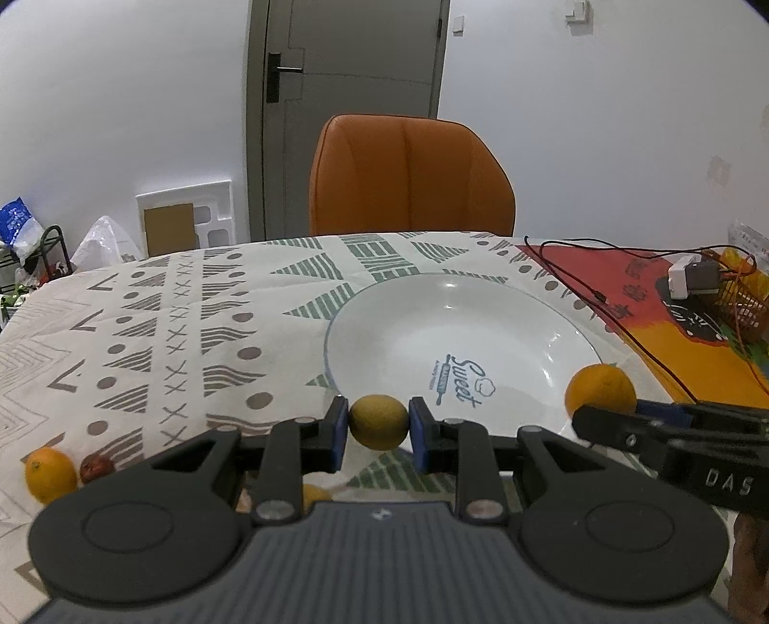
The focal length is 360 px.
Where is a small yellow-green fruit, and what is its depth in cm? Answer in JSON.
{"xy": [378, 421], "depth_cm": 12.9}
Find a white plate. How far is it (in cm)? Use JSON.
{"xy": [385, 331], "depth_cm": 28.1}
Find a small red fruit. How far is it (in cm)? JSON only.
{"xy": [95, 469], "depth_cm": 14.6}
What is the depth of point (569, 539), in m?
0.046
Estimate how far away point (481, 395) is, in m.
0.250
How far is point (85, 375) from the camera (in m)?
0.218
